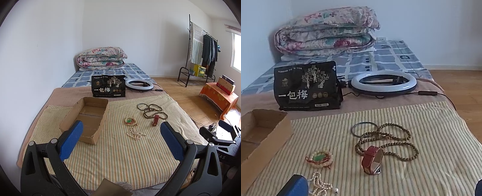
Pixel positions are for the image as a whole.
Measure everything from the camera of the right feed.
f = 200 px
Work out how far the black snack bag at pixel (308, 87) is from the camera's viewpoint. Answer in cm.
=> 65.6 cm.
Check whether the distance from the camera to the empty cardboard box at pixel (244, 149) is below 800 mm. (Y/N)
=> Y.
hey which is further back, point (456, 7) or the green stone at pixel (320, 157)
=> Point (456, 7).
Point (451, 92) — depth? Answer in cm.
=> 144.0 cm.
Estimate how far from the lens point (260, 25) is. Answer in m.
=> 1.188 m.
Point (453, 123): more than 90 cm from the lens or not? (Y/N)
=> N.
